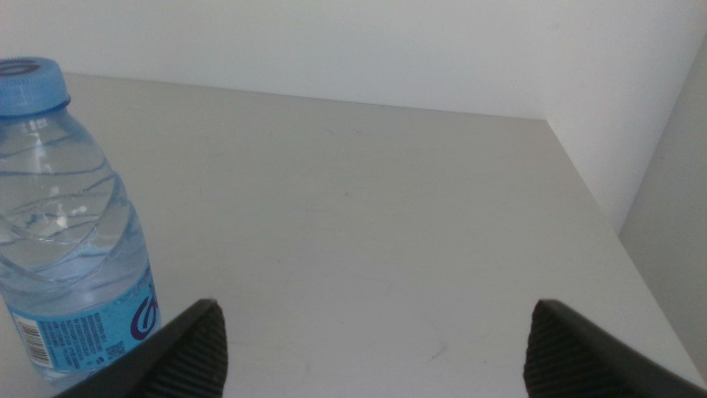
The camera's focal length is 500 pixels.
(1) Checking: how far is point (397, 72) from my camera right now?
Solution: ~23.7 inches
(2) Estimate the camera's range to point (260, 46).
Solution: ~23.3 inches
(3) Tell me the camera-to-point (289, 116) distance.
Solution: ~22.9 inches
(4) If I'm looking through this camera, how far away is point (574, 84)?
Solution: ~23.6 inches
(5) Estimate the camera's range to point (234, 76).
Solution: ~24.2 inches
